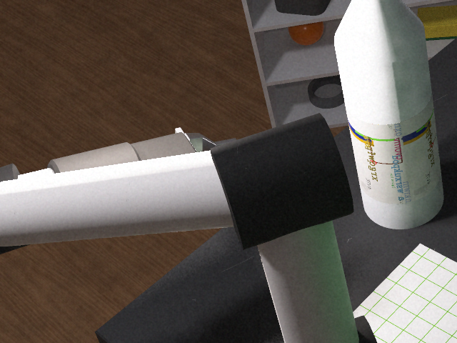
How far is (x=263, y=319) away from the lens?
1.294 metres

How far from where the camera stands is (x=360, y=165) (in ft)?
4.290

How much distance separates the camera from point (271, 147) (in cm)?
85.7

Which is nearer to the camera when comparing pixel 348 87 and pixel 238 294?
pixel 348 87

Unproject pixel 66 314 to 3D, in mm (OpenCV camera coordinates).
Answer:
(-338, 299, 2614)

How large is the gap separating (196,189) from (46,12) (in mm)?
2584

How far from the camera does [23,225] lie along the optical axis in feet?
3.467

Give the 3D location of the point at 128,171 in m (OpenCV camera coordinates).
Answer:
(-0.078, 0.000, 0.970)

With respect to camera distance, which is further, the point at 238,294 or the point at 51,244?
the point at 51,244

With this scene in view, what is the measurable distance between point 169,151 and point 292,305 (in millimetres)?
305

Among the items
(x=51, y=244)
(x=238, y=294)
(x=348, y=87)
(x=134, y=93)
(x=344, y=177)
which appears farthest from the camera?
(x=134, y=93)

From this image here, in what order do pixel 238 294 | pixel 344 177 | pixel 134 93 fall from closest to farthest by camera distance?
pixel 344 177, pixel 238 294, pixel 134 93

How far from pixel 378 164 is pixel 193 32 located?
197.6 centimetres

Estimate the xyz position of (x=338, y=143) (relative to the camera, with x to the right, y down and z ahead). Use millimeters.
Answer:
(128, -33, 1456)

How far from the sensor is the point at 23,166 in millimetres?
2975

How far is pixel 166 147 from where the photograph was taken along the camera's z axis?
1194mm

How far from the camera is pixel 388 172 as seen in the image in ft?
4.213

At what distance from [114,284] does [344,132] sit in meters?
1.273

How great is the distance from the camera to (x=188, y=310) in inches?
52.04

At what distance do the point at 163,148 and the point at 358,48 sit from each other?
20.8 cm

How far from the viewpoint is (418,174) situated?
1290 mm

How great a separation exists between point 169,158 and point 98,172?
7.6 centimetres

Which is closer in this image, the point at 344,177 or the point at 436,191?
the point at 344,177
